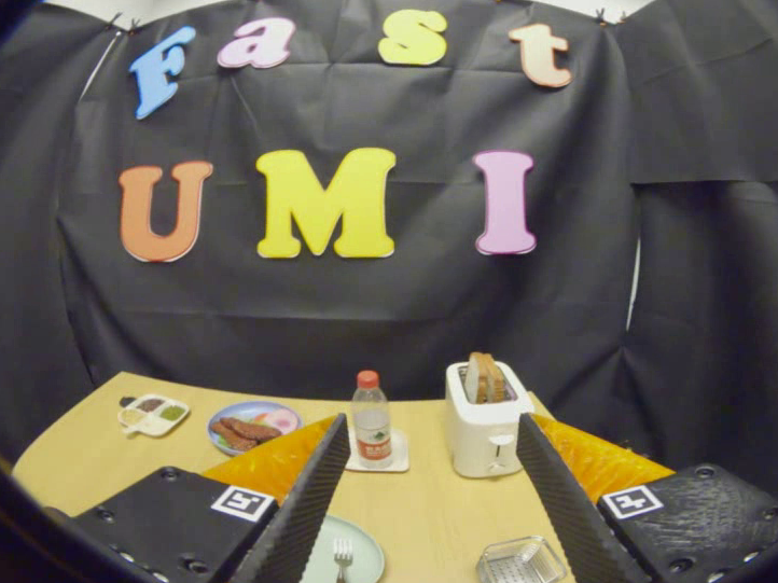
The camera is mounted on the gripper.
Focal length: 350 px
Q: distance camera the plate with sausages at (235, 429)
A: 52.1 cm.
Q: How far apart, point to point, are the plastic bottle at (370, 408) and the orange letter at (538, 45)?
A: 124.2 cm.
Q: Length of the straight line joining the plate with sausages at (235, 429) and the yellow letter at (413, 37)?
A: 126.5 cm.
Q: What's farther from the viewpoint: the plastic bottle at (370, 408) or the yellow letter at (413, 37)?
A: The yellow letter.
